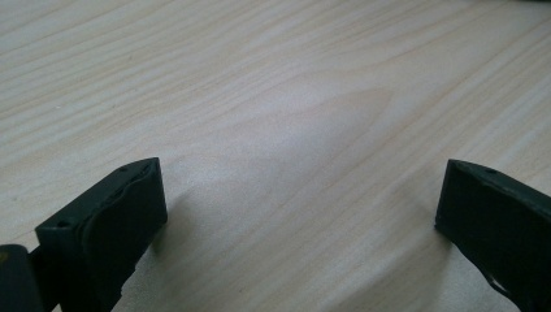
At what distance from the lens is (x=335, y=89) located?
0.395 ft

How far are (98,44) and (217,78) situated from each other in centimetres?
6.3

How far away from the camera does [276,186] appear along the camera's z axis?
102 millimetres

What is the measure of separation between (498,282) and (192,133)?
10.5 centimetres

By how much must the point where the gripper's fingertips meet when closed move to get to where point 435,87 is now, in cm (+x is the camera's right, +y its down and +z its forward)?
(5.9, -3.7, 0.7)

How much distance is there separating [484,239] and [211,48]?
125 millimetres

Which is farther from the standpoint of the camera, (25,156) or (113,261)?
(25,156)

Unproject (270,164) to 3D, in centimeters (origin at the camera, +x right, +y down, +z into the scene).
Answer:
(-0.2, 0.3, 10.5)

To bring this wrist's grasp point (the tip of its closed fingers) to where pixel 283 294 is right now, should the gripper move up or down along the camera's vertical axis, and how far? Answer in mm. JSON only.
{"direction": "down", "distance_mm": 35}

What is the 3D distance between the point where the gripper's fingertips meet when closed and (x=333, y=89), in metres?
0.040

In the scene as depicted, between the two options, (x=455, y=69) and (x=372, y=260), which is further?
(x=455, y=69)

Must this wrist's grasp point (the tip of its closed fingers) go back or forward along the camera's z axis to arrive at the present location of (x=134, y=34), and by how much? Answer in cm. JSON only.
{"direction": "forward", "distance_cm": 2.3}

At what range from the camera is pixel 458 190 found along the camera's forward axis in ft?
0.252

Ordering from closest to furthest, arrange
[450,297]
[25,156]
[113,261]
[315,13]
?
[113,261]
[450,297]
[25,156]
[315,13]

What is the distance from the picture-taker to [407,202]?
0.099 meters

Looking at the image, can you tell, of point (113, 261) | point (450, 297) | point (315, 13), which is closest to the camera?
point (113, 261)

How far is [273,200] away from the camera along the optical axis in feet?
0.326

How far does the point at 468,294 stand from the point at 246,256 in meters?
0.070

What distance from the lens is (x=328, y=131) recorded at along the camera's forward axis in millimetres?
111

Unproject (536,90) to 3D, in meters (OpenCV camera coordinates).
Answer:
(0.111, -0.028, 0.119)

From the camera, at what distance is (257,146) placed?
0.109 metres

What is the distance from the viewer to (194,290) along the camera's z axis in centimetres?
8.7

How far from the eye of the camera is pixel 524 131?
0.110 m

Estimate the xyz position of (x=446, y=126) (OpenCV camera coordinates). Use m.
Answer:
(0.068, -0.012, 0.112)

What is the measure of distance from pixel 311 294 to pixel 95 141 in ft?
0.322

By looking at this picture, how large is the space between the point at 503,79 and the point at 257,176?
0.114 m

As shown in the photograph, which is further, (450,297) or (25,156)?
(25,156)
